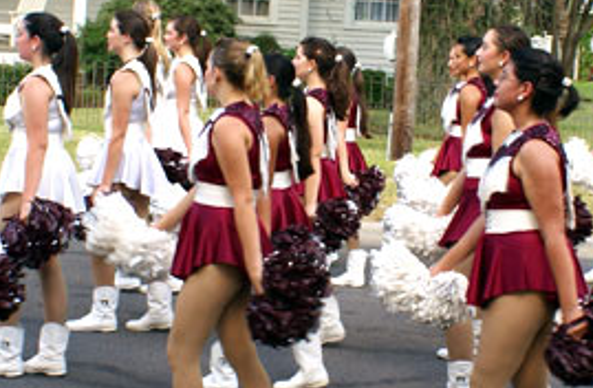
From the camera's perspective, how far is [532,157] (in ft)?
16.5

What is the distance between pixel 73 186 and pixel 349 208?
1648 mm

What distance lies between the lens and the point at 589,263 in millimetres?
12390

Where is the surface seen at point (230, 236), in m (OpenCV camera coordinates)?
(-0.26, 0.17, 5.43)

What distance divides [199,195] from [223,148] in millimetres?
272

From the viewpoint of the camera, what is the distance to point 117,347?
8232 millimetres

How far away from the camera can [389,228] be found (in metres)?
7.06

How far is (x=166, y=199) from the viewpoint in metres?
8.56

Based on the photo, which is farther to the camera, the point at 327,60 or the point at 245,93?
the point at 327,60

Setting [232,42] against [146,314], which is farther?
[146,314]

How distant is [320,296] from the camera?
18.8ft

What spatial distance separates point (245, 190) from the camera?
537cm

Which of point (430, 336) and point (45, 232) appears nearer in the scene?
point (45, 232)

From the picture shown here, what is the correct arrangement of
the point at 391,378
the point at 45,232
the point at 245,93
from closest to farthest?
1. the point at 245,93
2. the point at 45,232
3. the point at 391,378

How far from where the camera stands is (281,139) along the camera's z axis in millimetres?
6296

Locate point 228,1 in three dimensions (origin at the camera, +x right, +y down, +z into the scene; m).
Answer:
(-1.43, -4.03, 28.68)

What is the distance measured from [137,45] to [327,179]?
4.67 feet

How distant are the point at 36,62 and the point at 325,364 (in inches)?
101

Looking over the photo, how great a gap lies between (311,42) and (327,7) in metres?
20.9

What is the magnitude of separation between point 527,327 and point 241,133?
1335 millimetres

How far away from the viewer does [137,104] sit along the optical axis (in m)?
8.52

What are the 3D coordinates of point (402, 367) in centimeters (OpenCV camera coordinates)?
(62, 102, 812)

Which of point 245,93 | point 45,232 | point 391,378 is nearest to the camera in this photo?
point 245,93
